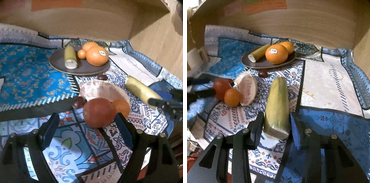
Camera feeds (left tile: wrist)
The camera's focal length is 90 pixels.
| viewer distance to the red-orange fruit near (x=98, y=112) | 4.6 in |
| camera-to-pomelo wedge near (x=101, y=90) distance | 7.0 in |
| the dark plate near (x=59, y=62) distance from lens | 9.7 in |
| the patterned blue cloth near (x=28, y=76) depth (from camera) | 7.6 in |
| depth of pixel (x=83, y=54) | 10.2 in |
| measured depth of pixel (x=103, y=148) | 4.3 in |
